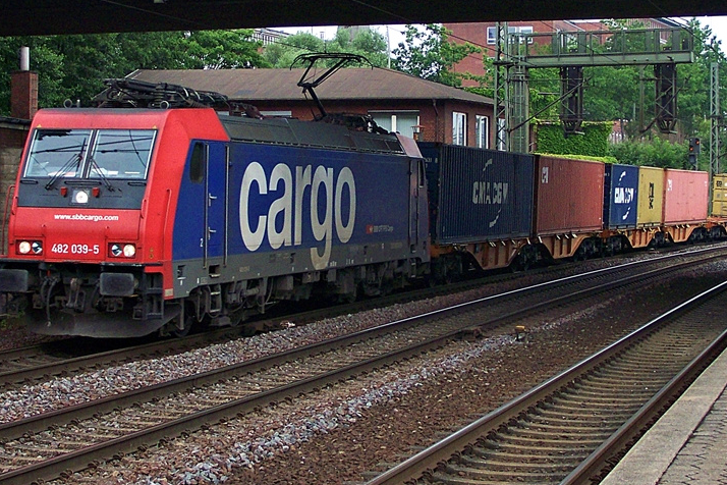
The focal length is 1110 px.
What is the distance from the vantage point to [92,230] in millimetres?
13485

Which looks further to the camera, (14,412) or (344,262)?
(344,262)

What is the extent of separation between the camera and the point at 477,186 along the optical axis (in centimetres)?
2419

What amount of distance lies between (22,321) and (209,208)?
4470mm

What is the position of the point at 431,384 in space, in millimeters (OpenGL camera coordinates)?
(740, -1548, -12095)

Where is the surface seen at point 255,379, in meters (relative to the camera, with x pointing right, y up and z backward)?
(-1.18, -1.50, -12.23)

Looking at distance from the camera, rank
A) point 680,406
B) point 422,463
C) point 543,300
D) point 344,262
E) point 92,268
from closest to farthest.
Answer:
point 422,463 < point 680,406 < point 92,268 < point 344,262 < point 543,300

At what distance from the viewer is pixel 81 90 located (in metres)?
44.9

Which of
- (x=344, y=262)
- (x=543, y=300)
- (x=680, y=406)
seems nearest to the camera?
(x=680, y=406)

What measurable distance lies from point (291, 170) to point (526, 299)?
710 cm

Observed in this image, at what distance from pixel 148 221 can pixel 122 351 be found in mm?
1691

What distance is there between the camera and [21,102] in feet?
81.7

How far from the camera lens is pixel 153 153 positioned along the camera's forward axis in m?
13.4

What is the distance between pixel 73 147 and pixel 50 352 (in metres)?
2.55

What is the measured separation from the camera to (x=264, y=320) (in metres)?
17.0

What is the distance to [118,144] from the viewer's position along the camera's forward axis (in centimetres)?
1372

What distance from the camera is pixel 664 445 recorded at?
8.15 meters

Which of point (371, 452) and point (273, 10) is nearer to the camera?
point (371, 452)

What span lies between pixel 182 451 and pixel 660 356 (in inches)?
304

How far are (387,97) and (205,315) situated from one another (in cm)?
3442

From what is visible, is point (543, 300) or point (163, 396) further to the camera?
point (543, 300)

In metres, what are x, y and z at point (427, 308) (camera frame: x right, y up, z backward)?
(1.10, -1.13, -19.13)

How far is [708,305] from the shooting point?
20.9m
